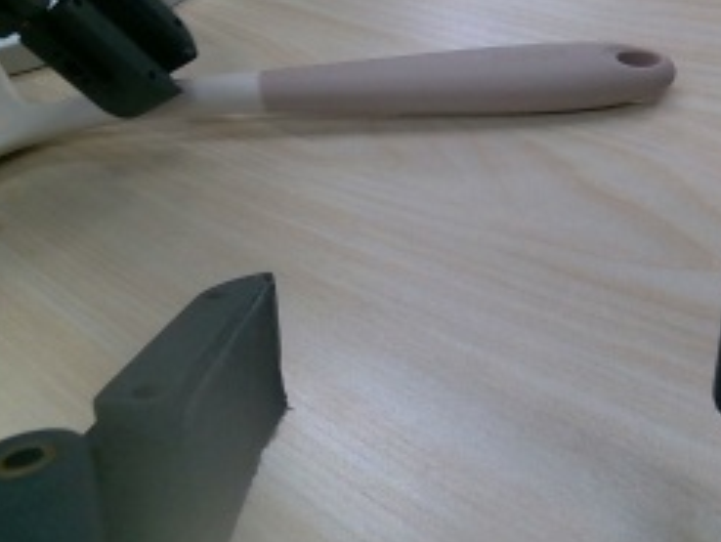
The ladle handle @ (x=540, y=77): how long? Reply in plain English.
End to end, the ladle handle @ (x=540, y=77) spans about 5.2 inches.
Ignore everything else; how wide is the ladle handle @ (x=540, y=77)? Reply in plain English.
To fit around the ladle handle @ (x=540, y=77), the fingers should spread 0.8 inches.
